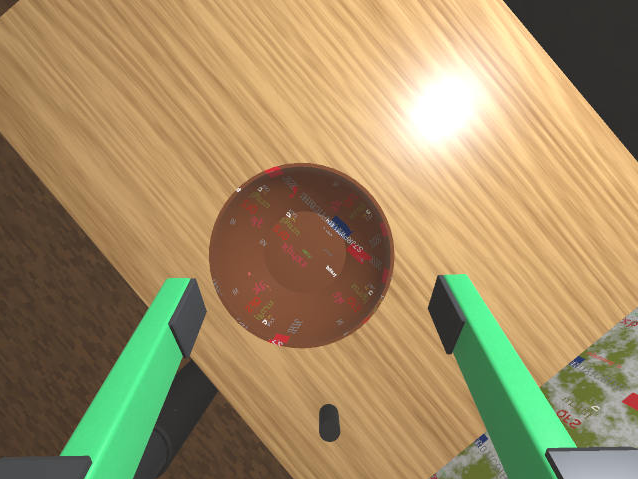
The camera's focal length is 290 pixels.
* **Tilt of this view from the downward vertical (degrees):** 1 degree
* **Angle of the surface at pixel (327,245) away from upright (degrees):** 90 degrees
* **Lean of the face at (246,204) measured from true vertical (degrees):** 25 degrees
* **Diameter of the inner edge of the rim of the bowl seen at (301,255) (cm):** 21.1 cm
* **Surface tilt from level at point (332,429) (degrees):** 1 degree
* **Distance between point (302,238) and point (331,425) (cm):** 25.6 cm
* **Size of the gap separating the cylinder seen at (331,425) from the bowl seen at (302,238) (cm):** 12.1 cm
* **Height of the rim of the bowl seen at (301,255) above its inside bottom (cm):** 7.8 cm
